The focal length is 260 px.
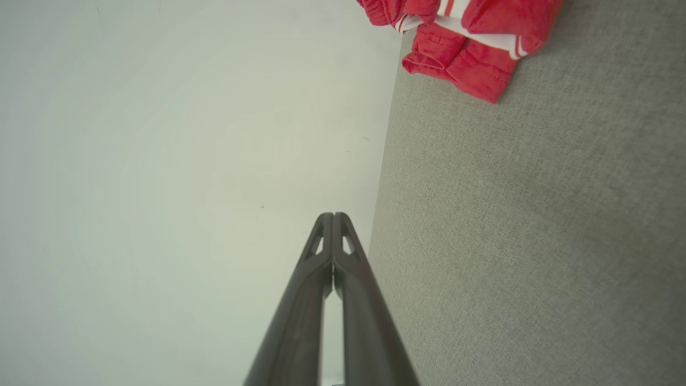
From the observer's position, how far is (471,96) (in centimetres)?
18.3

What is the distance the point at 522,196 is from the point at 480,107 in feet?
0.22

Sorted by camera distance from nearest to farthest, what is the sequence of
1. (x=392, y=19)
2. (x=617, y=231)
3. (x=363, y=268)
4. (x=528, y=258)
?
(x=363, y=268) < (x=617, y=231) < (x=528, y=258) < (x=392, y=19)

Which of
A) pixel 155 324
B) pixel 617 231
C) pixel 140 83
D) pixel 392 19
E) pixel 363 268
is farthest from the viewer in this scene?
pixel 155 324

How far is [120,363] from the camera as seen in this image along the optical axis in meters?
0.87

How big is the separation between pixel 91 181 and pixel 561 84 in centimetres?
80.6

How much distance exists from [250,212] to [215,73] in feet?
1.03

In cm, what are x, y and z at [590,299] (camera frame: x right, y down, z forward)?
(11.1, 4.8, 11.0)

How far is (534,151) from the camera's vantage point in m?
0.14

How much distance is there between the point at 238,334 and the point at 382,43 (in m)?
0.94

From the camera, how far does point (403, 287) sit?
0.30 m

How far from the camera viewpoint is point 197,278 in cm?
73.6

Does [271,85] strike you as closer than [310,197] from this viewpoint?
Yes

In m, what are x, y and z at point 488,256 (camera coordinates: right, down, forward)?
(0.096, 0.042, 0.168)

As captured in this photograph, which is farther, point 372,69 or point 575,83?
point 372,69

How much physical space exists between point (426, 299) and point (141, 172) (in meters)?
0.64

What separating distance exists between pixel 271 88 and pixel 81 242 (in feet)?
2.07

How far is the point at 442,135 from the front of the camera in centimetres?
22.0

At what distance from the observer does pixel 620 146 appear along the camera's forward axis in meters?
0.10

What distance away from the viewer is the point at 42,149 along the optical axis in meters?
0.53

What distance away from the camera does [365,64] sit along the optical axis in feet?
1.66

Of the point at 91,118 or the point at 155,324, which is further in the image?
the point at 155,324

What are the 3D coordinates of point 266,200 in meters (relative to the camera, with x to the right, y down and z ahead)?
(-0.176, 0.023, 0.635)
